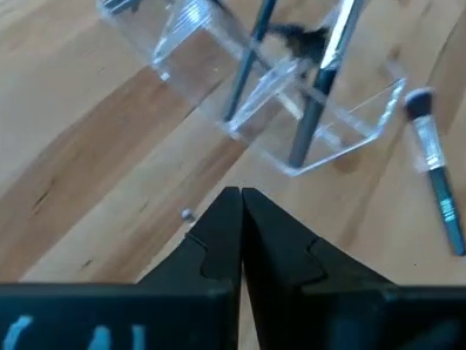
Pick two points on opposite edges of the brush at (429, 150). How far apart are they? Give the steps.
Real size ≈ 13.1 cm
Edges: (416, 89), (449, 243)
Size in the image = √((449 - 416)² + (243 - 89)²) = 157 px
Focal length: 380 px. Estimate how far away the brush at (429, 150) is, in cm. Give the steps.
Distance from the camera = focal length × real size / size in the image = 380 × 13.1 / 157 = 31.7 cm
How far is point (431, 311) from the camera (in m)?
0.035
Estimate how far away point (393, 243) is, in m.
0.280
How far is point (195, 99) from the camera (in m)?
0.260
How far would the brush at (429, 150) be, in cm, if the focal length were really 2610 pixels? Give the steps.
Distance from the camera = focal length × real size / size in the image = 2610 × 13.1 / 157 = 217.8 cm
